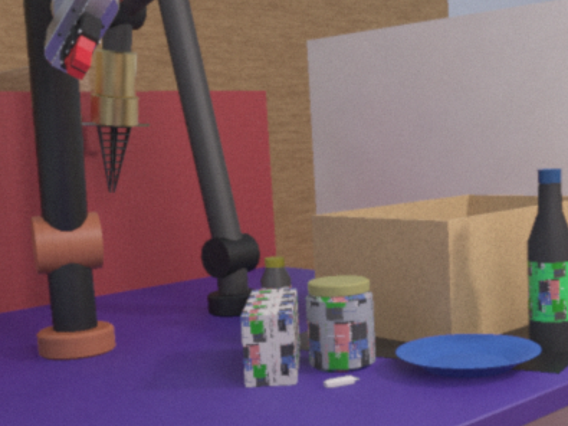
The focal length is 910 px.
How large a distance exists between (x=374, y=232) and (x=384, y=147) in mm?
755

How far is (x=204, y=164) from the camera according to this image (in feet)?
4.964

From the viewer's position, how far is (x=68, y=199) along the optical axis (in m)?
1.250

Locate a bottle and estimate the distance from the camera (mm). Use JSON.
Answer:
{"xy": [551, 269], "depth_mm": 1114}

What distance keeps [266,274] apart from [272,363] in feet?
1.105

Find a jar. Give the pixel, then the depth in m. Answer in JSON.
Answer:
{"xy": [340, 324], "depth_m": 1.087}

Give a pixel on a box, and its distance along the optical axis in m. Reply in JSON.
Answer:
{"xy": [271, 338], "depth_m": 1.054}

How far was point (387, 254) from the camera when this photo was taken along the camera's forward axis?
49.11 inches

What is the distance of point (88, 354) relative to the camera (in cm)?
126.4

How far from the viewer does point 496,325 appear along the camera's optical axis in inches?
48.79

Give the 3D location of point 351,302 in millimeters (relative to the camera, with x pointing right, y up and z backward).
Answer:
(81, -108, -1086)

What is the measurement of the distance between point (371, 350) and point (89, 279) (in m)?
0.428

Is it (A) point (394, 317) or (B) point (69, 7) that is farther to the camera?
(A) point (394, 317)

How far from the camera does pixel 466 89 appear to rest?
5.921 feet

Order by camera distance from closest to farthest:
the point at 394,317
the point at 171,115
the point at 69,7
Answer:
the point at 69,7
the point at 394,317
the point at 171,115

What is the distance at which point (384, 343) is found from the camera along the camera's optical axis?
123.5cm

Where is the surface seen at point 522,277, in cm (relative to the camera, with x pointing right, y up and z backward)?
(34.2, -9.1, -127.7)

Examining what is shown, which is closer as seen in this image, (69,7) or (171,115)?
(69,7)

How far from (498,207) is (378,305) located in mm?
388

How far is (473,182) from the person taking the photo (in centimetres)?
181.1
